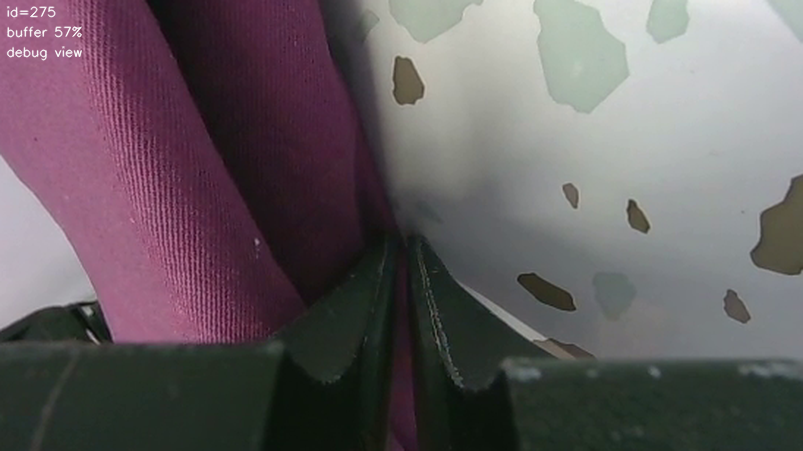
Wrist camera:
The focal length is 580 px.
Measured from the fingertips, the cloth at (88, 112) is 3in away.
